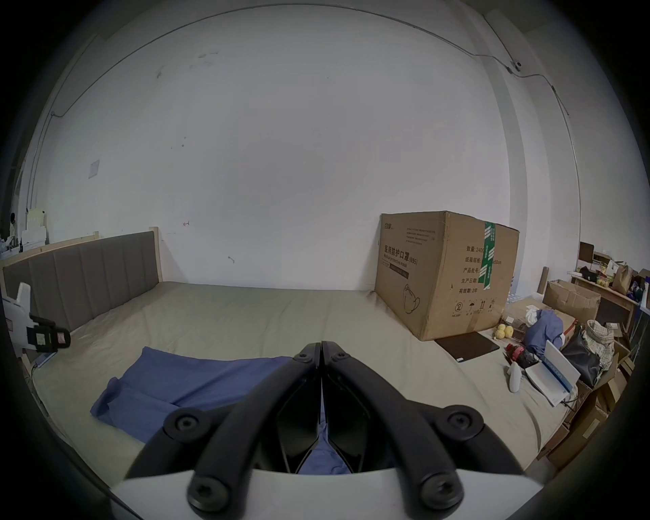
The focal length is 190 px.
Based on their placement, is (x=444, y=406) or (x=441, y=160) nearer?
(x=444, y=406)

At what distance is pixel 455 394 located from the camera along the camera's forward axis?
1.172 feet

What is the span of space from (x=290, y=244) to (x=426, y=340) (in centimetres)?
85.6

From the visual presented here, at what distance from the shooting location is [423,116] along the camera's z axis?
101.2cm

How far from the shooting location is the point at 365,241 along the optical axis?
115.7cm

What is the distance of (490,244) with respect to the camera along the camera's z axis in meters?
0.584

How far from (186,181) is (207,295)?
0.731 m

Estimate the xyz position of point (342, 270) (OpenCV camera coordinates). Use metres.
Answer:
(0.107, 0.062, 1.178)

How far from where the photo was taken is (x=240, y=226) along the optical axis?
1.056 m

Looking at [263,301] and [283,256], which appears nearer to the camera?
[263,301]

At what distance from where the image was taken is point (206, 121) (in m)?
0.878

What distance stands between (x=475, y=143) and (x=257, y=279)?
6.557 feet

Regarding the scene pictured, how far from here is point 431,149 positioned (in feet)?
3.508

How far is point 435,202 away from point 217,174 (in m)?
1.427

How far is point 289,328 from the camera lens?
696 millimetres

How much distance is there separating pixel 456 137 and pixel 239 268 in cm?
183.6

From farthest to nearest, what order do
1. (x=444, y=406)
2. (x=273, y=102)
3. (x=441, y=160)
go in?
(x=441, y=160), (x=273, y=102), (x=444, y=406)

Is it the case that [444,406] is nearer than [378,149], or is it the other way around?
[444,406]

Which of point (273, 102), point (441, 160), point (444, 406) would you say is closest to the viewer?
point (444, 406)

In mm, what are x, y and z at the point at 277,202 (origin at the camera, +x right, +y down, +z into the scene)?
(-271, -334, 1053)

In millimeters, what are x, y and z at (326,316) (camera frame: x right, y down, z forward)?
(5, 245, 816)

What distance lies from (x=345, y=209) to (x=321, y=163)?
309 millimetres

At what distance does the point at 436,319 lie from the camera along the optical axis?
0.625 meters
